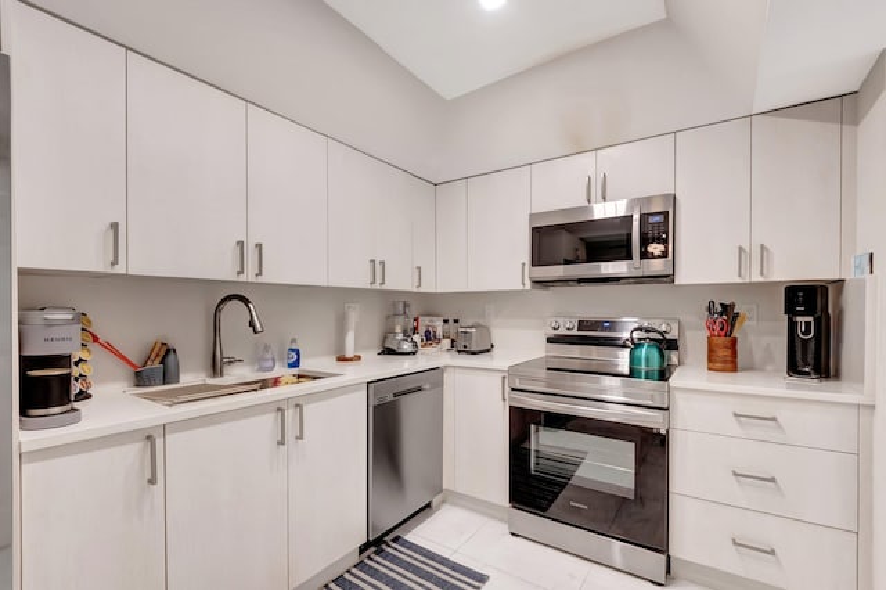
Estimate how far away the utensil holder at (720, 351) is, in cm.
198.2
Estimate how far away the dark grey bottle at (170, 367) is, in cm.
172.5
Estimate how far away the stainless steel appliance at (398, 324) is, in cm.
287.5
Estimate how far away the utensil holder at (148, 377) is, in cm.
166.4
